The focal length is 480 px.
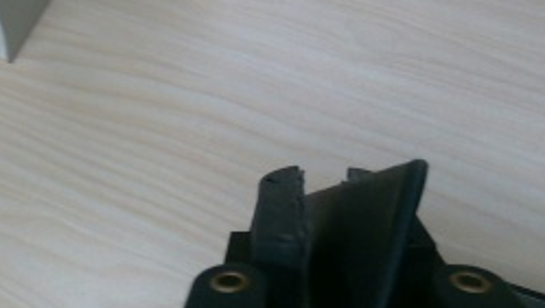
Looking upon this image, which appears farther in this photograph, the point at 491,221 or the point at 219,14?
the point at 219,14

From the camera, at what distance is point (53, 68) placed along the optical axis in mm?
291

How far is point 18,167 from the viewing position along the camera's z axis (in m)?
0.279

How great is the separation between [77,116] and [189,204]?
90mm

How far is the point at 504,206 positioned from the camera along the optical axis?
0.213 m

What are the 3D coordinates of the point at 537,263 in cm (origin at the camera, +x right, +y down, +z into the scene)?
(11.7, 4.8, 20.4)

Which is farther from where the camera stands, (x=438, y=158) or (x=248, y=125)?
(x=248, y=125)

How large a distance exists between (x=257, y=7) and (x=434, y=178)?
135 millimetres

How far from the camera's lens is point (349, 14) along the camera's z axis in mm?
256

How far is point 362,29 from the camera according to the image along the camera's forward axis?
252 millimetres

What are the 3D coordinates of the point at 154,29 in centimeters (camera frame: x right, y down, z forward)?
(-6.9, -7.3, 28.2)

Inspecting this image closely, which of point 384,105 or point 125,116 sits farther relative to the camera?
point 125,116

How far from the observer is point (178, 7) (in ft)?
0.926

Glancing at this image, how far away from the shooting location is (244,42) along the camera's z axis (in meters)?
0.266

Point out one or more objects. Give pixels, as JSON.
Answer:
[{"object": "dark cover", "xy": [373, 226]}]

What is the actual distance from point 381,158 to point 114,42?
171mm

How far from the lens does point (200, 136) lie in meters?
0.257

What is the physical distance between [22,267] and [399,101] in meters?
0.221
